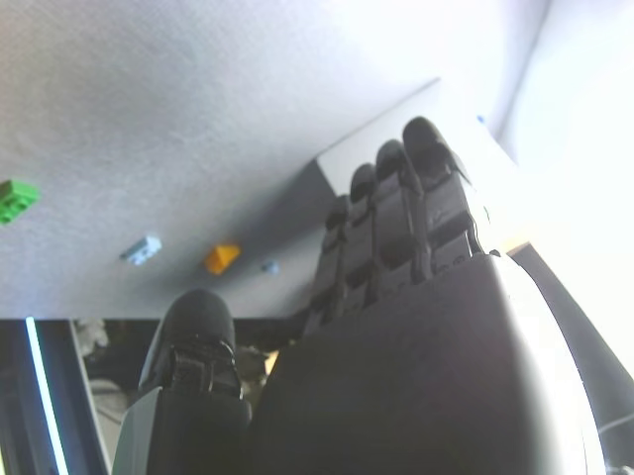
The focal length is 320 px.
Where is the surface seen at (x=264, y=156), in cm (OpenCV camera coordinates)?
(-6.6, -8.5, 28.8)

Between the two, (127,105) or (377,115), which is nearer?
(127,105)

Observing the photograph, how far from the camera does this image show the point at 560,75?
334 millimetres

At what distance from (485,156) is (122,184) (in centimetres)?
29.0

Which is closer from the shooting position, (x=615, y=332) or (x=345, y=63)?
(x=345, y=63)

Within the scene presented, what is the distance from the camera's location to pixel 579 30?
0.284 metres

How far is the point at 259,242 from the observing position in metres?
0.438

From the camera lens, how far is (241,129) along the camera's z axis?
249 millimetres

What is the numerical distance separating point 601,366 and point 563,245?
218 mm

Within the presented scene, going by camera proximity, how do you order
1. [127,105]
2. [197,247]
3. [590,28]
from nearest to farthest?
[127,105], [590,28], [197,247]

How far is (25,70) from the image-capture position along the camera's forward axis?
0.495 feet

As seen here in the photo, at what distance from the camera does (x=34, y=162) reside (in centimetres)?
19.4

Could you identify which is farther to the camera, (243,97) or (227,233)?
(227,233)

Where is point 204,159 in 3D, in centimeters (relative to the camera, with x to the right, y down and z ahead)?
(-10.7, -7.4, 25.9)

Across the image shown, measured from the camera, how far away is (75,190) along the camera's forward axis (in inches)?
8.92

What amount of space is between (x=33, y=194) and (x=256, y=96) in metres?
0.158

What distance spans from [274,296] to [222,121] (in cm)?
51.1

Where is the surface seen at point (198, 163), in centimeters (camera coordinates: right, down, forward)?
(-11.2, -7.1, 26.0)

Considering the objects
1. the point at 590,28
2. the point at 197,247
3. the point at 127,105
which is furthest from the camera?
the point at 197,247

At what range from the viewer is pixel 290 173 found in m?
0.331

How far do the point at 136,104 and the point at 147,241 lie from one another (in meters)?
0.155

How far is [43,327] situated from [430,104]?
69.2 centimetres

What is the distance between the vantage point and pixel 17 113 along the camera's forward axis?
165mm
